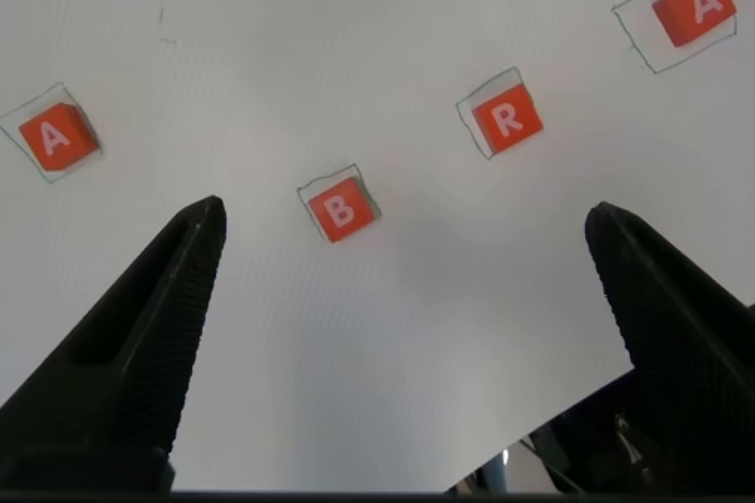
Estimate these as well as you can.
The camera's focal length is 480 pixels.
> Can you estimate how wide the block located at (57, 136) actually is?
3.5 centimetres
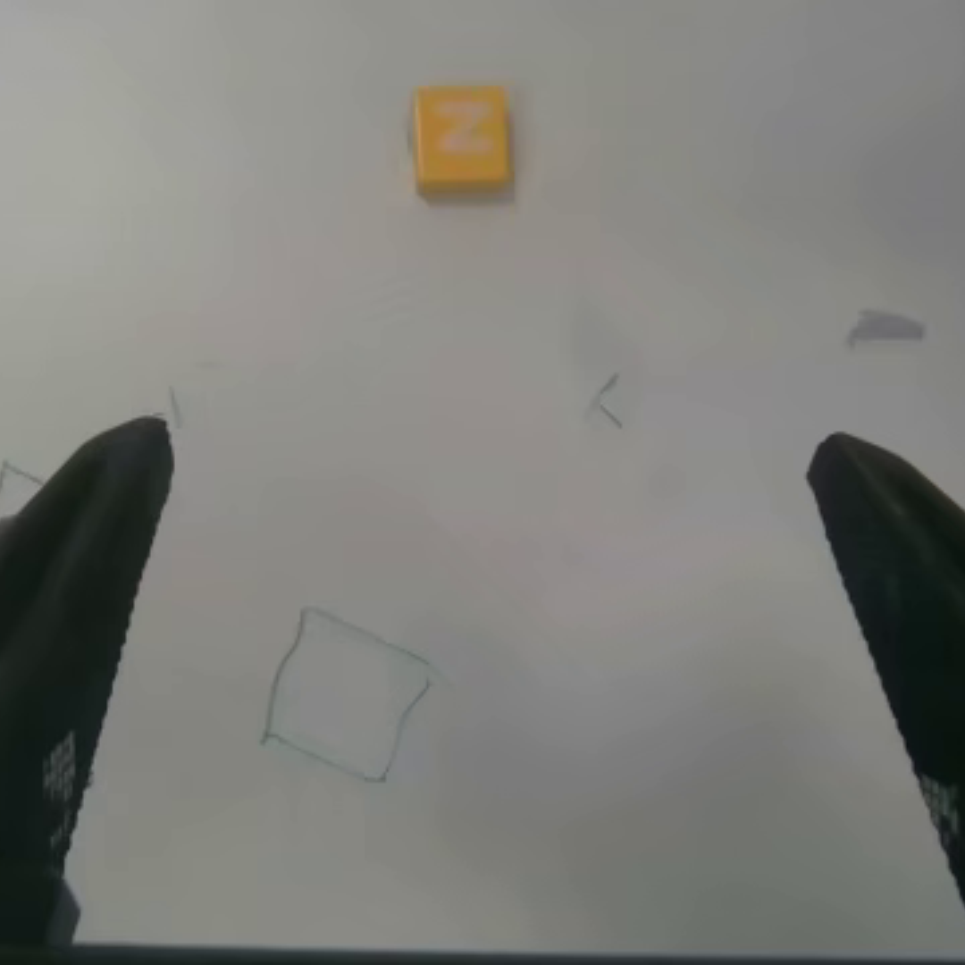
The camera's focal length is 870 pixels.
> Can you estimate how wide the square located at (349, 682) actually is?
4.7 centimetres
